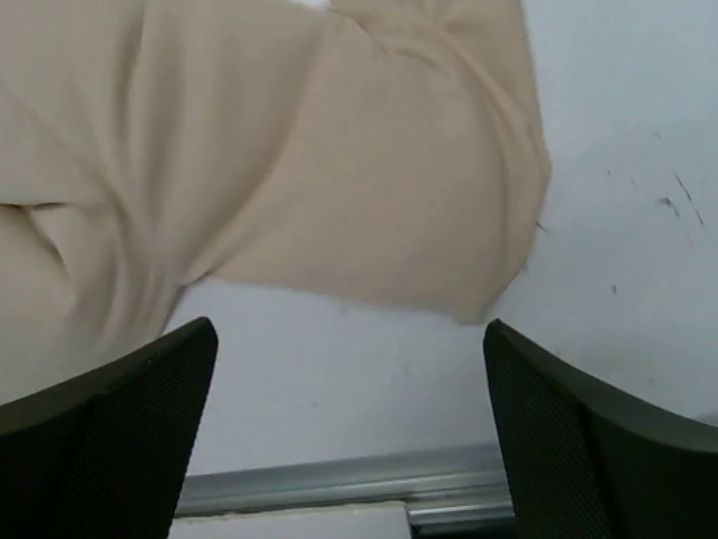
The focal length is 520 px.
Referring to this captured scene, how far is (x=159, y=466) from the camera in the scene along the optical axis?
0.113 metres

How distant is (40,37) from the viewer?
0.338 m

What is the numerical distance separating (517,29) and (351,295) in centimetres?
17.9

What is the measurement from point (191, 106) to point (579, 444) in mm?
308

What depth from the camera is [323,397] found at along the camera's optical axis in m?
0.340

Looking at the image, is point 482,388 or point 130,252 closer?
point 482,388

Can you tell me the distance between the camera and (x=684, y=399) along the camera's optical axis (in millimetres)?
296

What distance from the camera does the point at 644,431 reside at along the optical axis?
2.87 inches

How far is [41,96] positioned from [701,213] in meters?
0.412

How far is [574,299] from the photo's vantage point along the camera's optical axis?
0.981 feet

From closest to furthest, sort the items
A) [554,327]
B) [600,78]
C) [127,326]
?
1. [600,78]
2. [554,327]
3. [127,326]

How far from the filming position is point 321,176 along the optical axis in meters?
0.316

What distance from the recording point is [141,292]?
0.353m

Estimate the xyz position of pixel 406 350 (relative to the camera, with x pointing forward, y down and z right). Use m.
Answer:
(0.324, 0.051, 0.030)

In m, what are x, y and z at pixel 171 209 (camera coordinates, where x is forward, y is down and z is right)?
(0.339, -0.039, -0.122)

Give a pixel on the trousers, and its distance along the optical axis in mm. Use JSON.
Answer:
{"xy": [252, 147], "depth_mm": 322}

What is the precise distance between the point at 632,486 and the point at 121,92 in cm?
35.6

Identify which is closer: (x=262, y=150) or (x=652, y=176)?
(x=652, y=176)
